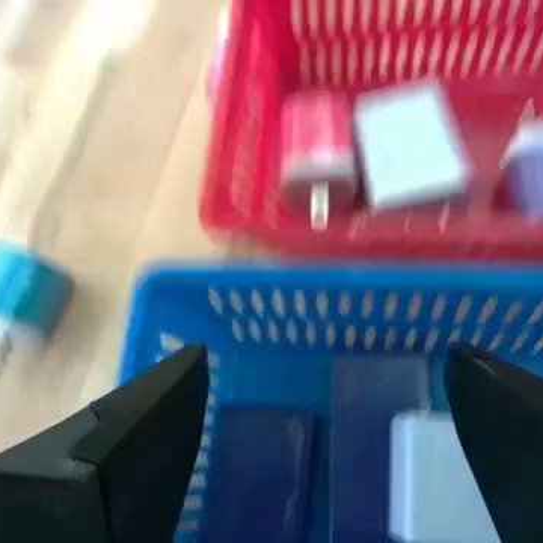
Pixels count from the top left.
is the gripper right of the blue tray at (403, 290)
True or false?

False.

